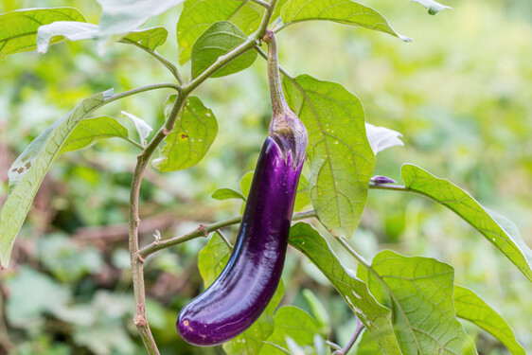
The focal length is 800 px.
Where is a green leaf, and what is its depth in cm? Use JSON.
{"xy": [333, 150], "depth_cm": 65.2}
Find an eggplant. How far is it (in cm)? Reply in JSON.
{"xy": [256, 230], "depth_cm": 57.1}
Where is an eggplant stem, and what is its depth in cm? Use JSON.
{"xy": [274, 76], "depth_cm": 58.4}
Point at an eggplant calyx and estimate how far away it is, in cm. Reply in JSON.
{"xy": [283, 112], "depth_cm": 58.6}
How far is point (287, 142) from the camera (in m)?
0.581
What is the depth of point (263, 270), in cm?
56.4
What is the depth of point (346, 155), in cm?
64.4
